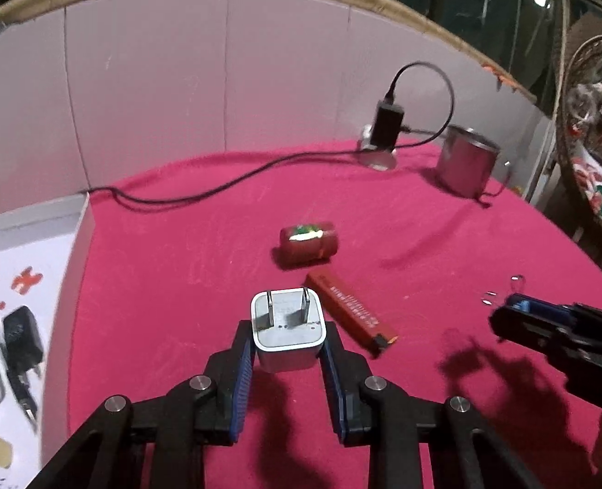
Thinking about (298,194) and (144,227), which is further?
(298,194)

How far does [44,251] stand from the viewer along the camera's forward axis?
0.197 metres

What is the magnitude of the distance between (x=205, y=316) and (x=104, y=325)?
0.250 feet

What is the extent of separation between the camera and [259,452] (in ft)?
0.384

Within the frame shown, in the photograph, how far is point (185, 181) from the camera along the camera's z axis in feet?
1.028

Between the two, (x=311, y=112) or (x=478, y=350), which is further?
(x=311, y=112)

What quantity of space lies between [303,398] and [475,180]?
37.9cm

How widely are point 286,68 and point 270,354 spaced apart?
382mm

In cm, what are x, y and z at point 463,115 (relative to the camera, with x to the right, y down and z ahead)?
(46.3, -37.1, 65.1)

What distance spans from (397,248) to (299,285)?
0.108 m

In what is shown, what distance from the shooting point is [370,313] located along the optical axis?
0.605ft

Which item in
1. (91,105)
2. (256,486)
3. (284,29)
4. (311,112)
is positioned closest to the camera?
(256,486)

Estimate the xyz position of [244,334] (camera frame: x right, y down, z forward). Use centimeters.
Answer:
(-2.1, 3.4, 10.2)

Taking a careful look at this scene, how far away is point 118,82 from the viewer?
237mm

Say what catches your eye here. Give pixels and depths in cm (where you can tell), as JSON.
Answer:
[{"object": "small red roll", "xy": [308, 243], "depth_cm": 21.5}, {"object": "long black cable", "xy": [219, 189]}, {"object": "white tray", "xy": [79, 238], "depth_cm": 18.3}, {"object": "white plug adapter", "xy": [287, 329], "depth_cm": 10.0}, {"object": "red lighter", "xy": [351, 315], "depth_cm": 18.1}]

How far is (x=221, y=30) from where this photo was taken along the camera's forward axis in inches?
10.50

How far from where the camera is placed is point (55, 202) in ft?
0.648

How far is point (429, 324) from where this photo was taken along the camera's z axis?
195 millimetres
